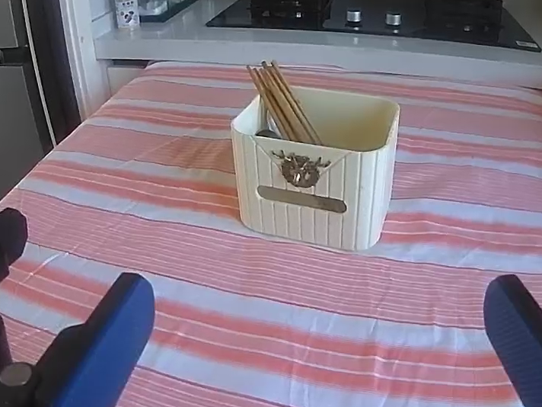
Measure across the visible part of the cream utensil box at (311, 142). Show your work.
Real size ≈ 17.7 cm
Edges: (301, 240), (318, 89)
Apparent size = √((318 - 301)² + (240 - 89)²) = 152 px
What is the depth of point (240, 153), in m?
0.47
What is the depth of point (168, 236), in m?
0.50
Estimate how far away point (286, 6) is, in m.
1.11
